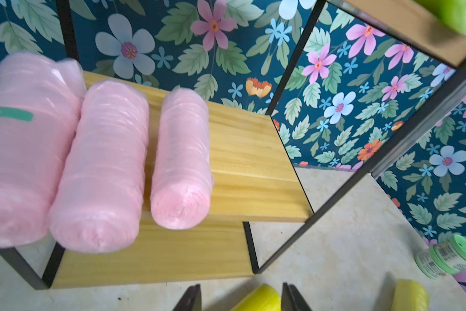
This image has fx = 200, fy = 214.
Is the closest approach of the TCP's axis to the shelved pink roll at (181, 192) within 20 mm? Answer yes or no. No
